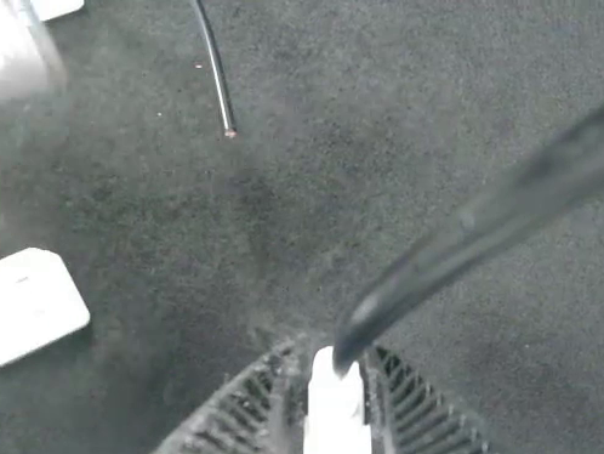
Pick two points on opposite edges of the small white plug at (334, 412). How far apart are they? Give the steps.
Physical size ≈ 1.2 cm
Endpoints: (307, 412), (364, 412)
Size in the image = 364 - 307 = 57 px
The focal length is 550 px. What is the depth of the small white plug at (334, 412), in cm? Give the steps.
Distance from the camera = focal length × physical size / size in the image = 550 × 1.2 / 57 = 11.6 cm
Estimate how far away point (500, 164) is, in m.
0.227
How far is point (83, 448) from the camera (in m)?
0.201
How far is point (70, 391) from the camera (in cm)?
20.1
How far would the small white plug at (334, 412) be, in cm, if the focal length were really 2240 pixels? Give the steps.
Distance from the camera = focal length × physical size / size in the image = 2240 × 1.2 / 57 = 47.2 cm
